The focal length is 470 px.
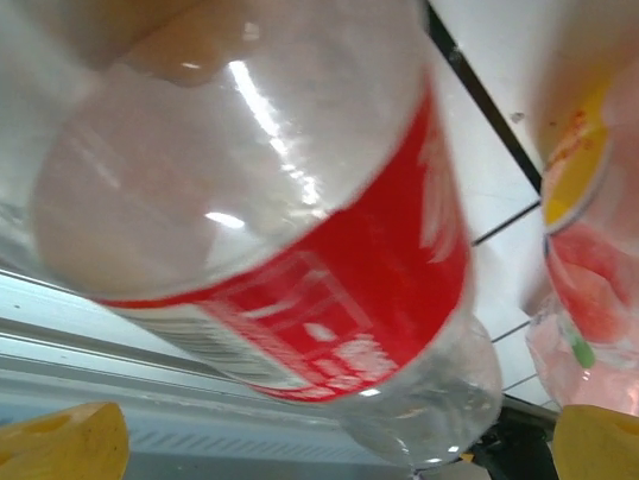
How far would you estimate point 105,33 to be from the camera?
0.084 metres

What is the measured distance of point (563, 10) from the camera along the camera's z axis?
0.106 meters

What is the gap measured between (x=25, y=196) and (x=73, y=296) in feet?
0.134

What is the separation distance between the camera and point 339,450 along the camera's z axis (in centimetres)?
34.4

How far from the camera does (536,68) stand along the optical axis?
0.117 m

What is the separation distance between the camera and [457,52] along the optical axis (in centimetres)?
10.9

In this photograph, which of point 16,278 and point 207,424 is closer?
point 16,278

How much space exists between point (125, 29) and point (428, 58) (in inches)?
2.51

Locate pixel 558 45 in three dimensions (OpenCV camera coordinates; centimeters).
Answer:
(5.8, -4.7, 11.4)

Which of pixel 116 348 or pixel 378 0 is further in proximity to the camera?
pixel 116 348

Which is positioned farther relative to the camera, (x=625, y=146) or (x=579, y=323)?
(x=579, y=323)

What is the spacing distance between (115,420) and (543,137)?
13.3 cm

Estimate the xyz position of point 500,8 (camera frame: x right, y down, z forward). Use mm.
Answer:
(40, -51, 103)

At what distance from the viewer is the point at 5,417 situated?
7.36 inches

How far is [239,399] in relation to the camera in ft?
0.741

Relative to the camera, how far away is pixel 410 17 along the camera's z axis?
9.9 centimetres

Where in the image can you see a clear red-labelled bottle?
(311, 240)

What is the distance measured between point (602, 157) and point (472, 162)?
38mm
